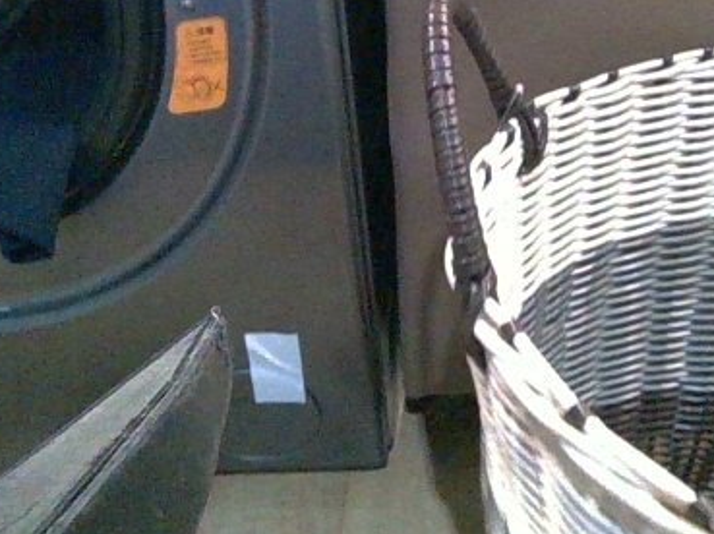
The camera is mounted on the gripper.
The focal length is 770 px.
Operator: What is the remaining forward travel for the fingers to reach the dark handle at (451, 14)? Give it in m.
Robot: Approx. 0.196 m.
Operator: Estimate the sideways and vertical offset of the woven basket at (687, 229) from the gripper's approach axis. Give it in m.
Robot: Right: 0.129 m; down: 0.209 m.
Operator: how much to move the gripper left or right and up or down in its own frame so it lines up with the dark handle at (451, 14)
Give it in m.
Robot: Left: 0.014 m; down: 0.026 m.
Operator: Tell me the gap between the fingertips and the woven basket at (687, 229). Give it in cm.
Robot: Approx. 40.4 cm.
